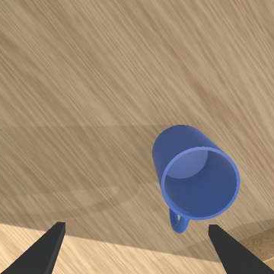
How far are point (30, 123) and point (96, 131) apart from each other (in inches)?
3.30

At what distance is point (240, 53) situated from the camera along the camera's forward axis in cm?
35.1

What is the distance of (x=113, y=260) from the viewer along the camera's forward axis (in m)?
0.41

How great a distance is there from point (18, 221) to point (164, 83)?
0.27 meters

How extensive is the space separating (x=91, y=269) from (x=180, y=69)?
30.1cm

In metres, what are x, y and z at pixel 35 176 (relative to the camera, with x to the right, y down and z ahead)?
(-0.134, 0.051, 0.379)

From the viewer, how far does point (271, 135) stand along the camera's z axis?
0.38m

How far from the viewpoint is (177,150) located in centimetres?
27.6

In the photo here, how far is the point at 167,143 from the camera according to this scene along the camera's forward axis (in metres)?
0.32

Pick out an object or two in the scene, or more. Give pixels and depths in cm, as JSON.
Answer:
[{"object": "mug", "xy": [193, 176], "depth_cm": 37.8}]

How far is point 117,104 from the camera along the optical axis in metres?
0.36

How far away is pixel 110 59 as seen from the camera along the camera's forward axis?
34.8 cm

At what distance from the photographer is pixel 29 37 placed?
0.34 metres

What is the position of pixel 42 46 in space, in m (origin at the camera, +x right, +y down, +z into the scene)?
(-0.111, -0.107, 0.342)
